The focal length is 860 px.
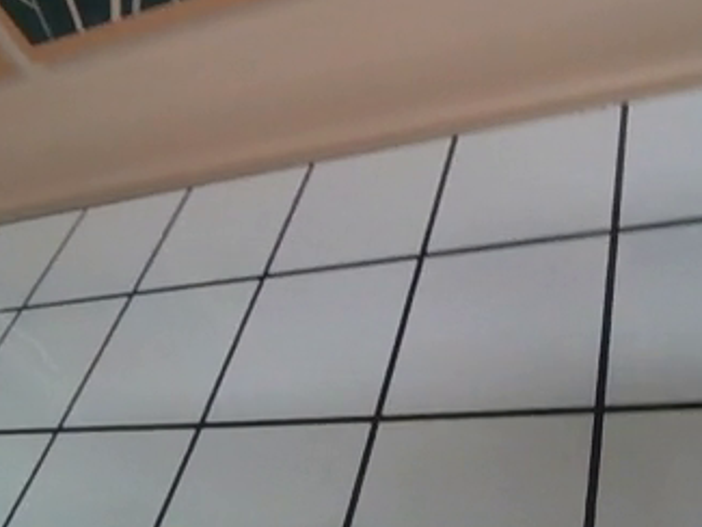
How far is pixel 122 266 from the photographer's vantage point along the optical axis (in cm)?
56.9

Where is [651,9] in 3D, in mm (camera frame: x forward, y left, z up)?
(448, -160, 135)

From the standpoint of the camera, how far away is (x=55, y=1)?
0.566 m

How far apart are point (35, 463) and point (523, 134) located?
322 mm

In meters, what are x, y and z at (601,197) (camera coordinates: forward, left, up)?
(0.416, -0.124, 0.032)

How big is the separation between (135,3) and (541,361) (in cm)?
35.4

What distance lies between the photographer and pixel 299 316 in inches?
17.92

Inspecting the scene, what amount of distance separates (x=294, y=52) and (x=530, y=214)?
0.199m

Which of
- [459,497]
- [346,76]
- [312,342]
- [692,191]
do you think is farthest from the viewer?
[346,76]

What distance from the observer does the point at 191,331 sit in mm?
486

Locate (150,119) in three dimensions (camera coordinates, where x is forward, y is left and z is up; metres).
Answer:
(0.621, 0.143, 0.103)

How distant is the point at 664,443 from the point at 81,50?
46.4 centimetres

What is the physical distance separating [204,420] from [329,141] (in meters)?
0.216

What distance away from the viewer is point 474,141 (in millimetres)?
495

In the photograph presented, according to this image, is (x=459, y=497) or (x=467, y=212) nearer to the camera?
(x=459, y=497)

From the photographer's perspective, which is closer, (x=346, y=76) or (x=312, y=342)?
(x=312, y=342)

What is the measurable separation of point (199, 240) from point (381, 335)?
0.593ft

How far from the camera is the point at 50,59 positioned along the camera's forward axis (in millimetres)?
606

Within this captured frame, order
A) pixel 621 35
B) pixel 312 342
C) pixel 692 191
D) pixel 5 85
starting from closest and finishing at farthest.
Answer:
pixel 692 191, pixel 312 342, pixel 621 35, pixel 5 85

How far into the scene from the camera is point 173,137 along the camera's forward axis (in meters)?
0.626

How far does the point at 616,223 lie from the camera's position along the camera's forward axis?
1.311 ft

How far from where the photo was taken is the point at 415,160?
507 millimetres

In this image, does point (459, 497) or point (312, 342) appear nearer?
point (459, 497)
